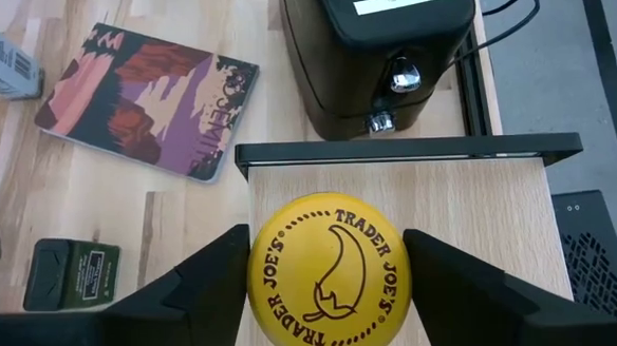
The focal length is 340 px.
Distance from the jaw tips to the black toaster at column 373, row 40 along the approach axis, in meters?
0.167 m
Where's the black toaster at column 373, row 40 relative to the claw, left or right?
right
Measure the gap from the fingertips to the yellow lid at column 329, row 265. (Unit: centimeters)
1.4 cm
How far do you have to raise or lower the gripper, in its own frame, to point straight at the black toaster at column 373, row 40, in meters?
0.066 m up
